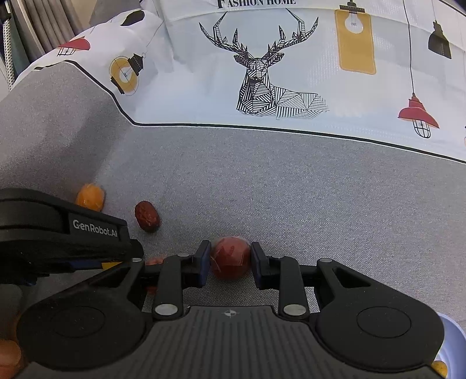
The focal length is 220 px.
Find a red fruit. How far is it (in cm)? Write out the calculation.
Position in the image: (231, 258)
Edge pixels: (230, 236), (230, 280)
Size in the image = 280 - 236 = 44 px
Actual size: about 2.8 cm
Distance from the camera = focal length * actual size / size in the image = 220 * 2.8 / 44 = 14.0 cm
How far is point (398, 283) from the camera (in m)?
0.13
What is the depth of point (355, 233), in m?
0.16
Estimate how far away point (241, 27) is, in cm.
27.5
